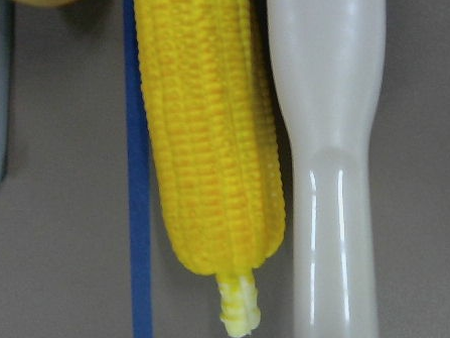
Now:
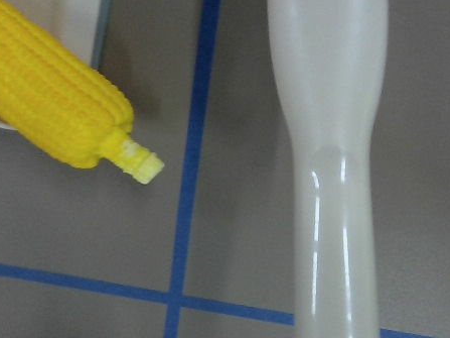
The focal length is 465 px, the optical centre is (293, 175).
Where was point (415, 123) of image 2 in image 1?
[428, 119]
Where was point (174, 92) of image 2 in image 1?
[105, 128]
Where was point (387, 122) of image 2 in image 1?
[390, 124]
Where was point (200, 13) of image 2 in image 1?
[125, 20]
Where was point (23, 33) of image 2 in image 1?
out of view
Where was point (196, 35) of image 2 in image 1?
[124, 49]
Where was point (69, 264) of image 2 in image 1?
out of view
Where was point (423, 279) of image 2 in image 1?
out of view
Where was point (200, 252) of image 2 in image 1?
out of view
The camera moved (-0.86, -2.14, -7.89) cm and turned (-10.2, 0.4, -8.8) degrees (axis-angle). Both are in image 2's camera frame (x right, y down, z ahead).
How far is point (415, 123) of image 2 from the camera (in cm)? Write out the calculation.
Same point in image 1: (428, 119)
Lens distortion: small
With the camera's turn undone = (428, 119) rotated by (10.2, -0.4, 8.8) degrees = (443, 55)
Shift in y = 55 − 123 = -68 px
Pixels from centre = 55 − 175 = -120 px
Depth = (focal length × move down − pixels from centre × move ahead) / shift = (465 × (-2.14) − (-120) × (-7.89)) / (-68) = (-995.1 − 946.8) / (-68) = -1941.9 / (-68) = 28.6 cm
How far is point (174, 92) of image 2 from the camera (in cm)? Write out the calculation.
Same point in image 1: (105, 128)
Lens distortion: small
With the camera's turn undone = (105, 128) rotated by (10.2, -0.4, 8.8) degrees = (110, 12)
Shift in y = 12 − 92 = -80 px
Pixels from centre = 12 − 175 = -163 px
Depth = (focal length × move down − pixels from centre × move ahead) / shift = (465 × (-2.14) − (-163) × (-7.89)) / (-80) = (-995.1 − 1286.07) / (-80) = -2281.17 / (-80) = 28.5 cm
